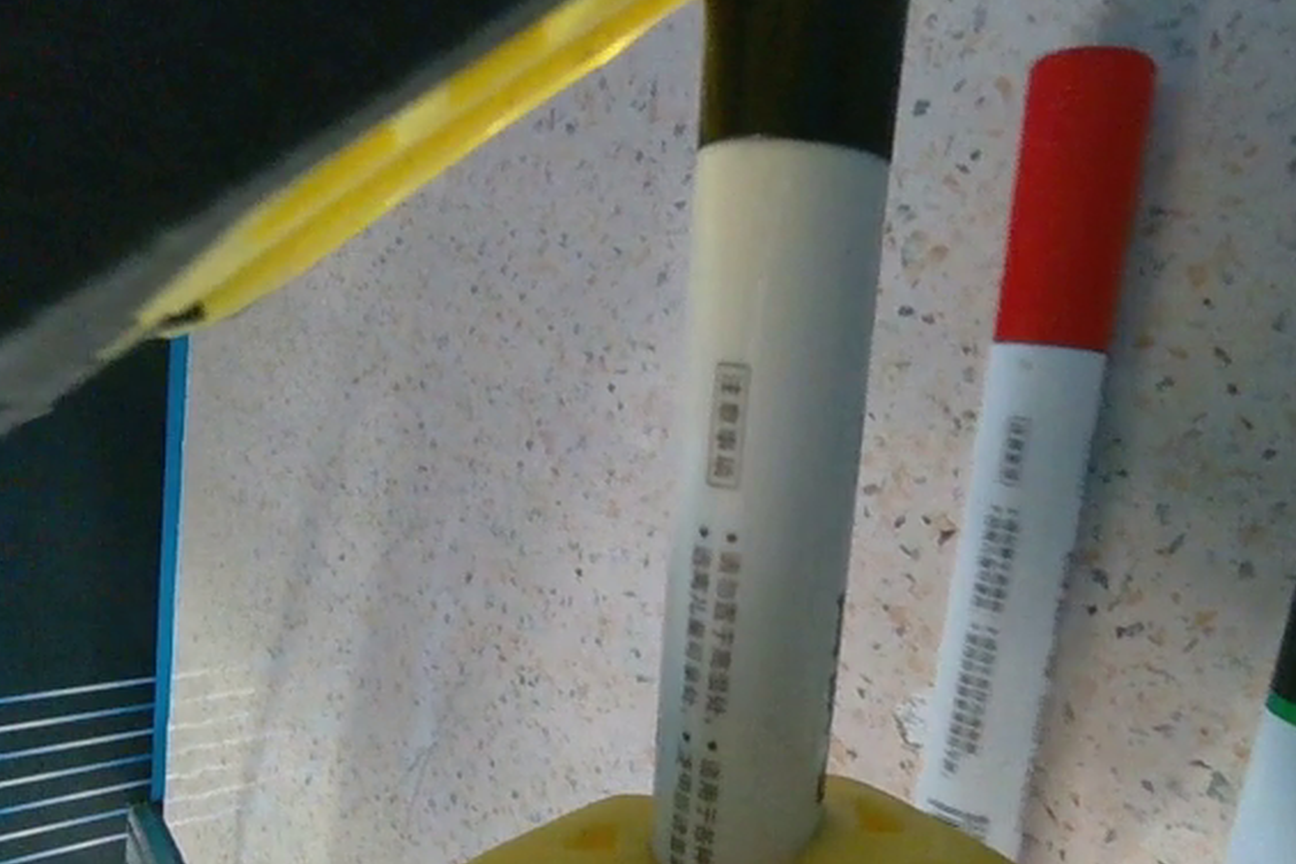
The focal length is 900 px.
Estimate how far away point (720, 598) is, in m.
0.069
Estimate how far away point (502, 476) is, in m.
0.245
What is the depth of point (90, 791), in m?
0.570
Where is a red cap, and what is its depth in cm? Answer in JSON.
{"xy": [1088, 111], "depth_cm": 11.5}
